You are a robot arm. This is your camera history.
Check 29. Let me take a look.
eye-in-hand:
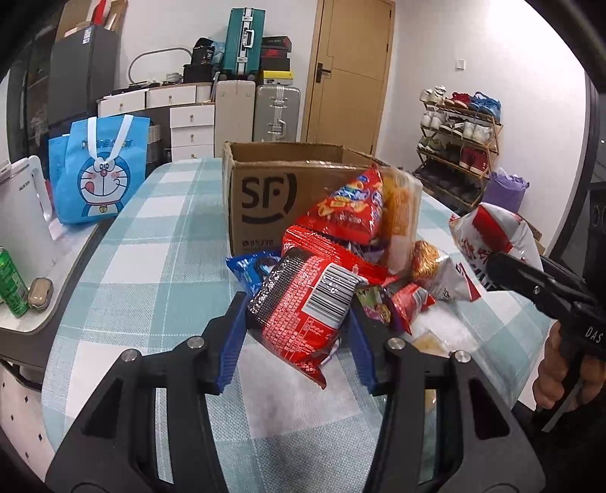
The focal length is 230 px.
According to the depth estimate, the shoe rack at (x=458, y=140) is 1.501 m from the camera.
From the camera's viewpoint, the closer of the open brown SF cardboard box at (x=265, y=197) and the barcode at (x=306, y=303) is the barcode.
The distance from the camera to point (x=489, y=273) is 0.100 m.
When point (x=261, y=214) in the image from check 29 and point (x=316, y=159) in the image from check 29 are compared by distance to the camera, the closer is point (x=261, y=214) in the image from check 29.
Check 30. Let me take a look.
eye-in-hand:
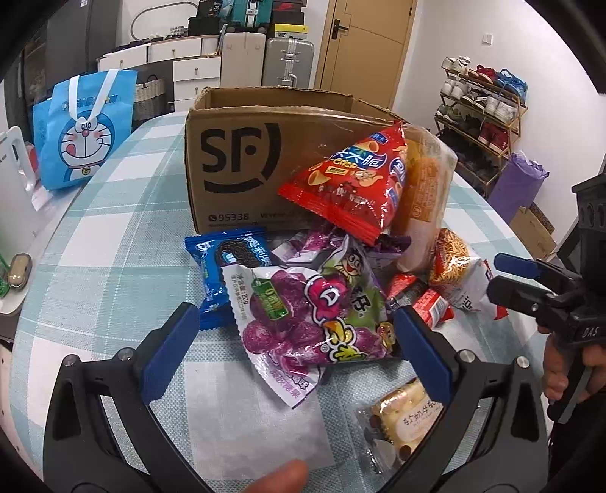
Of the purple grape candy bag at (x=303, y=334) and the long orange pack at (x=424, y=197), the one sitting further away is the long orange pack.
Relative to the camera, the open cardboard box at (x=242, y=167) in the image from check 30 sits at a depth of 0.168 m.
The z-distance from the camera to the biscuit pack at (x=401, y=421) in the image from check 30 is 0.102 m.
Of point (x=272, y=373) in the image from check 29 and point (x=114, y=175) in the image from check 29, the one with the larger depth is point (x=114, y=175) in the image from check 29.
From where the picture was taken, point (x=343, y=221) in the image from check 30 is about 0.137 m away.
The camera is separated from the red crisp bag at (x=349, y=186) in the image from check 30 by 0.140 m.
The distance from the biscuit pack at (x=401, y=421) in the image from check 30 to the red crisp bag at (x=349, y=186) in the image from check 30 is 0.156 m.
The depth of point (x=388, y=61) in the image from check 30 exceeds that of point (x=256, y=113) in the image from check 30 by 1.776 m.
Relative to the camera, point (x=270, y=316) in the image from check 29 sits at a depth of 0.115 m.
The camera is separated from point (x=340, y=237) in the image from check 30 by 0.153 m.
